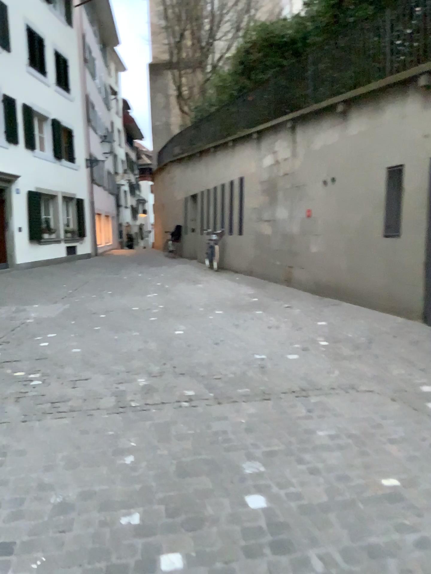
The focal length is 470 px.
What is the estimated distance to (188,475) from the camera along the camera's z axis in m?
2.53

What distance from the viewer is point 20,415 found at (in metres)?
3.58

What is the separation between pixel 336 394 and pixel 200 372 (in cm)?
131

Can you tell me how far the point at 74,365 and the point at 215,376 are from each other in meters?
1.54

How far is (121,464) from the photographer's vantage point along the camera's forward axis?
2.70 metres

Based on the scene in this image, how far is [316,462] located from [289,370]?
175 centimetres

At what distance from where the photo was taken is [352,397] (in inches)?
140

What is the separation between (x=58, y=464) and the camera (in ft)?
9.05

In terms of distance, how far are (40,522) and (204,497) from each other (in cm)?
77

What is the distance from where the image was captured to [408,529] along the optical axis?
201 centimetres

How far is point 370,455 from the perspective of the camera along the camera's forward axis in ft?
8.66

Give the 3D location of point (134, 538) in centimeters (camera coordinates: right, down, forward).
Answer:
(-34, 111, 205)

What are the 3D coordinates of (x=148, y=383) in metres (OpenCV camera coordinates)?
(-0.58, 0.90, 4.14)

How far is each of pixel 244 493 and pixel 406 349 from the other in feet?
10.0

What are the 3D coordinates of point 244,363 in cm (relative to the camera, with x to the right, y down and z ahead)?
(29, 80, 460)

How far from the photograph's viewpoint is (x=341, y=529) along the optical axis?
2031 millimetres

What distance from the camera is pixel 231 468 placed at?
101 inches
